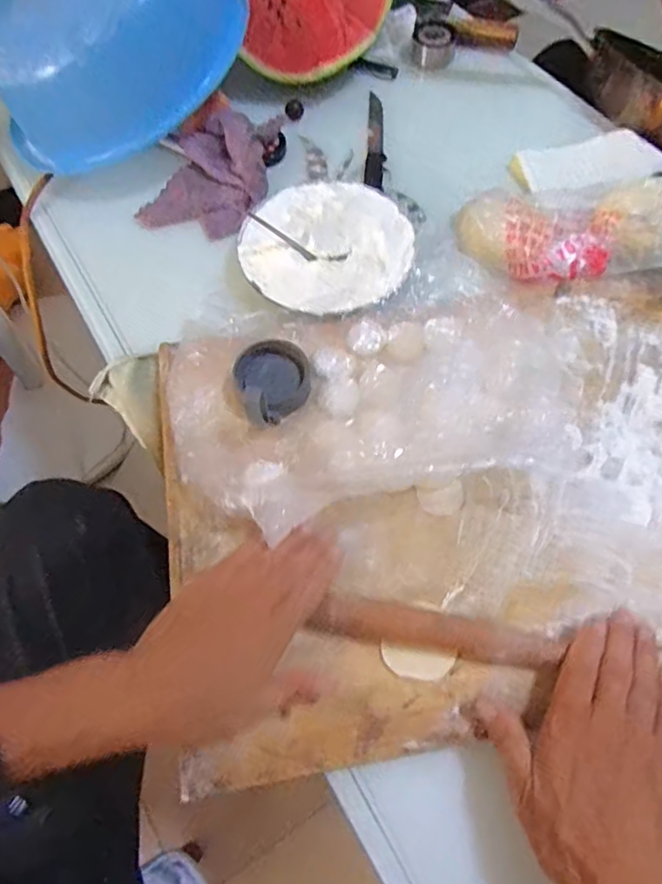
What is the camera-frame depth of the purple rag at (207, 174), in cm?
70.2
